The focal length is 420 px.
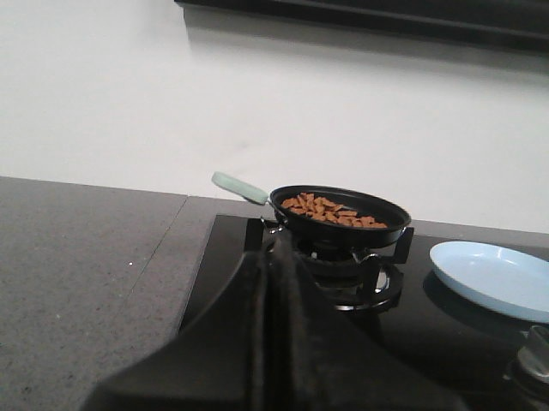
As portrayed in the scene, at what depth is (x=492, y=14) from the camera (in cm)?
64.8

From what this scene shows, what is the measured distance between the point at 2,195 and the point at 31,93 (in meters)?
0.175

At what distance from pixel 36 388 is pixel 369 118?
608 millimetres

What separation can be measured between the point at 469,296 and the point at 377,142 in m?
0.344

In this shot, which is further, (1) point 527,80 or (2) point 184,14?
(1) point 527,80

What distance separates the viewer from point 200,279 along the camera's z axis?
0.464m

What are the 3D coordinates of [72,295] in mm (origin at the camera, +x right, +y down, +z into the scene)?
(-197, 106, 411)

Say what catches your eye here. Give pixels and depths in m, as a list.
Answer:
- meat (330, 211): 0.531 m

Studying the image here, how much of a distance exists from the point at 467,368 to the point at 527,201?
1.755 feet

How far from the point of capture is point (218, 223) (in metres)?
0.641

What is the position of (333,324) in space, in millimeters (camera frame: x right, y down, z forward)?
(11, 26, 80)

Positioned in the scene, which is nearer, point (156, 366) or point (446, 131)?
point (156, 366)

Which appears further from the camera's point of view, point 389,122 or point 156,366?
point 389,122

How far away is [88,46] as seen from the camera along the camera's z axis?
684mm

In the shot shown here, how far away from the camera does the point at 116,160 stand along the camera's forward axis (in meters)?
0.742

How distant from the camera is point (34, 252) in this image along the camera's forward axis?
487 millimetres

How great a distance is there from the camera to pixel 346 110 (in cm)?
72.9

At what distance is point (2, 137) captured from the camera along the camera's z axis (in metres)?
0.723
